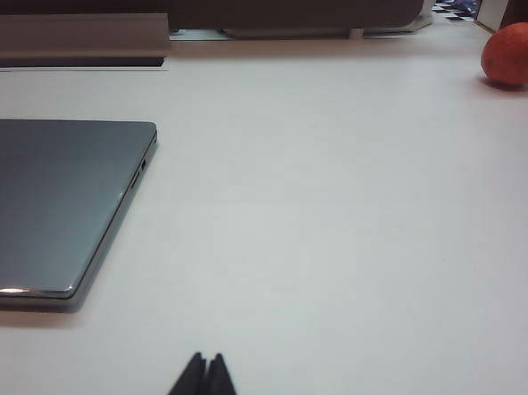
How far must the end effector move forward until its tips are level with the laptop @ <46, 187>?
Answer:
22.2cm in the pointing direction.
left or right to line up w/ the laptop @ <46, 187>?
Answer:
Should be left.
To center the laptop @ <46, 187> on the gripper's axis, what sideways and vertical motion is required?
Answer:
Move 15.5cm to the left and 7.1cm down.
